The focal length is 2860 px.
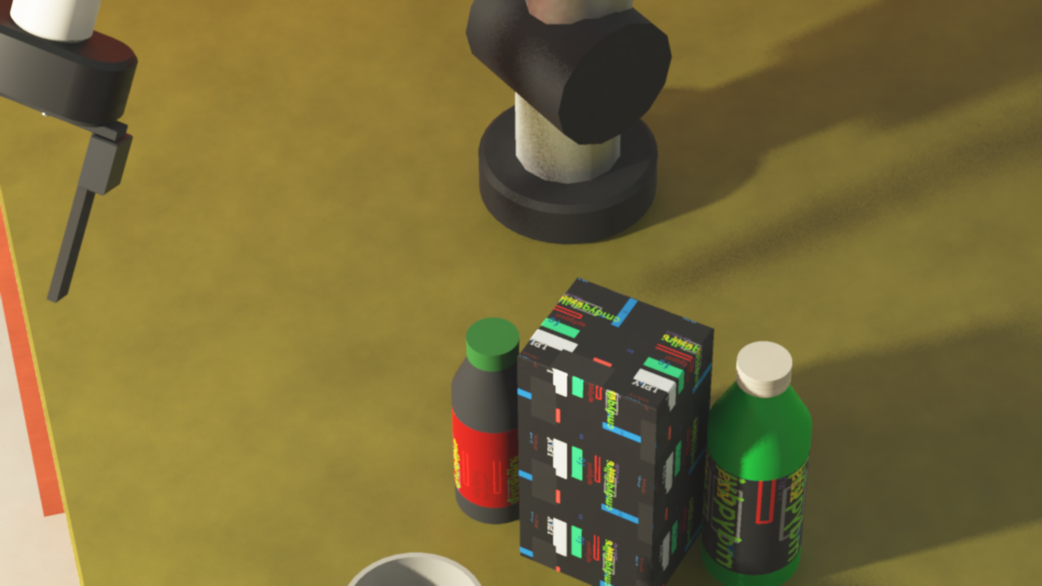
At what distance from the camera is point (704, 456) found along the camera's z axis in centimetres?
163.1

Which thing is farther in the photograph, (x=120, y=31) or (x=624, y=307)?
(x=120, y=31)

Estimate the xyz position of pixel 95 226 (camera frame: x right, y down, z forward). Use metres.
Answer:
(-0.278, -0.043, 1.868)

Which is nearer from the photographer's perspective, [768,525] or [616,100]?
[768,525]

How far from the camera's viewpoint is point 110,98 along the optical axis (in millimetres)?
1536

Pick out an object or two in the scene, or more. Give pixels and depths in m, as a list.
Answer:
- box (612, 438): 1.553 m

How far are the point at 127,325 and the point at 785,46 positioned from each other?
0.508 metres

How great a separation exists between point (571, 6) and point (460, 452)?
291mm

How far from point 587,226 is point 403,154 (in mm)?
153

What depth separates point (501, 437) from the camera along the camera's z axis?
5.352 feet

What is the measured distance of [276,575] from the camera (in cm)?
165.9

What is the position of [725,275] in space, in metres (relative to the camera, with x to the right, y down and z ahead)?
(0.131, -0.011, 1.831)

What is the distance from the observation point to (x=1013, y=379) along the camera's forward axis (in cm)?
176.4

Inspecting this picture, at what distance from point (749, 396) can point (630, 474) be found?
0.078m

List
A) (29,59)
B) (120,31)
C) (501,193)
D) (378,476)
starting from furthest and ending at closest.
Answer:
(120,31) > (501,193) > (378,476) > (29,59)

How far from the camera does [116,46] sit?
155.5cm

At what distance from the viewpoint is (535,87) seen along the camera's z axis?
1769 mm

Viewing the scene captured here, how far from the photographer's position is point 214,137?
1.928 metres
